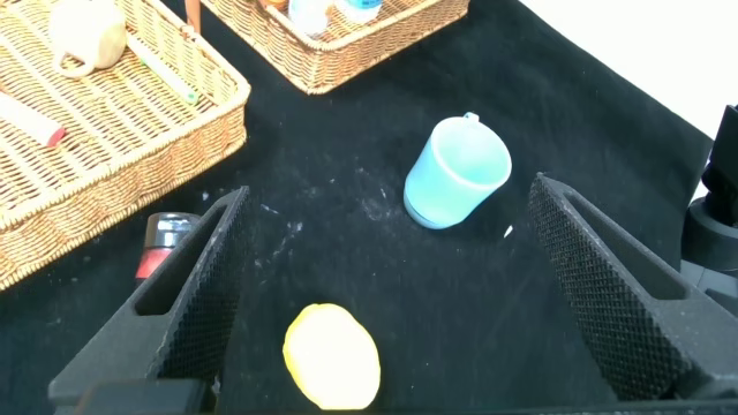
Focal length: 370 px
### If the screen darkens row by row starting at the top, which of the light blue cup or the yellow lemon goes dark first?
the light blue cup

### To tow the yellow lemon over to the light blue cup, which way should the robot drag it, right or left?
right

### Would moving the yellow lemon rightward in the camera view bring it horizontally closer to the light blue cup?
yes

### Ranking the objects by how close they appear to the image's bottom edge, closest first, does the light blue cup rank above the yellow lemon?
no

